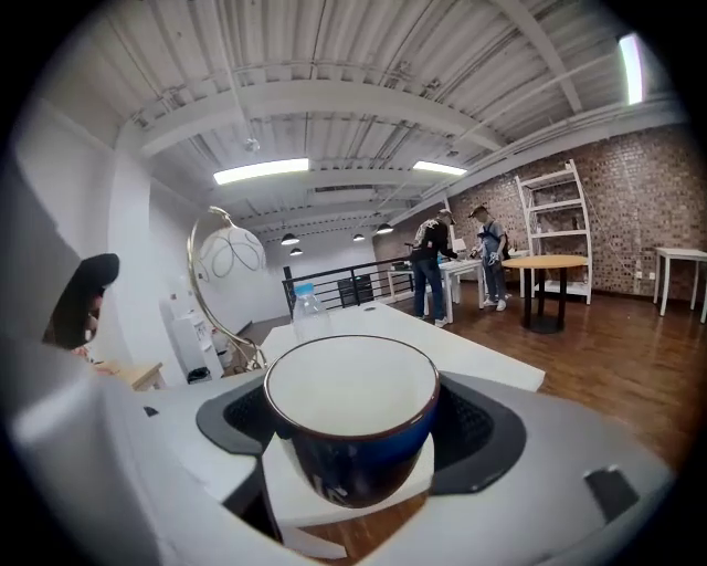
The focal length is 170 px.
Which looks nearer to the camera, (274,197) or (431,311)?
(431,311)

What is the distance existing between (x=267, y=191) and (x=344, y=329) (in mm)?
3285

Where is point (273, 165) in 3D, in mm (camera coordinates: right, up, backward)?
(-989, 1483, -1639)

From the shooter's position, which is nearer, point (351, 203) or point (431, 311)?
point (431, 311)

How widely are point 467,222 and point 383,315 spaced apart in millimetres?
4469

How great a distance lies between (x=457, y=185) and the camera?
11.623 ft

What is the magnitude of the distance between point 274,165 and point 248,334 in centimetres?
368.7

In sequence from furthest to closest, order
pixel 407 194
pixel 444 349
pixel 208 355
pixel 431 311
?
pixel 407 194
pixel 431 311
pixel 208 355
pixel 444 349

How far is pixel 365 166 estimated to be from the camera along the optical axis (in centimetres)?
308.2

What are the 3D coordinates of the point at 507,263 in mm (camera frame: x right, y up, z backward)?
(1765, 278, -1529)

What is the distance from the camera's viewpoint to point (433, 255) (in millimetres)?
2083

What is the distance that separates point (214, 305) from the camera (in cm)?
261.8

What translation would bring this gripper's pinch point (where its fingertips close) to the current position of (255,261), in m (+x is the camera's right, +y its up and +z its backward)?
(-0.186, 0.104, -0.189)

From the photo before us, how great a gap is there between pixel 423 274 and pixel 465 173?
3094 mm

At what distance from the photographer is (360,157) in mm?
2732

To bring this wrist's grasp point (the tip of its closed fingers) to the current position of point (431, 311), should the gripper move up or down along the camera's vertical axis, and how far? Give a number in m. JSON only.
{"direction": "down", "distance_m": 0.365}

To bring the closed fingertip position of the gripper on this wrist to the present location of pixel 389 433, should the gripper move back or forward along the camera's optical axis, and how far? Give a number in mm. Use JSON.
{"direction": "back", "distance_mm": 53}

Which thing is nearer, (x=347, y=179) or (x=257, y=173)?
(x=257, y=173)

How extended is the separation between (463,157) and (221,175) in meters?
4.496

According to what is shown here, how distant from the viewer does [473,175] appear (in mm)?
3044

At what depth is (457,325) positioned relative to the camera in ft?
6.769

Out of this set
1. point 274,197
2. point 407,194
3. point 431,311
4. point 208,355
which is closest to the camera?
point 208,355

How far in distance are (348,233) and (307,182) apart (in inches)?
111.92

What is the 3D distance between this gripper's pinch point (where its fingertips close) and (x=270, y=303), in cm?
568.7

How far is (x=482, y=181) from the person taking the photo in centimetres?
293.3

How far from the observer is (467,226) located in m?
3.737

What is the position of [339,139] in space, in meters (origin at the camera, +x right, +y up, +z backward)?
(-0.245, 2.343, -2.134)
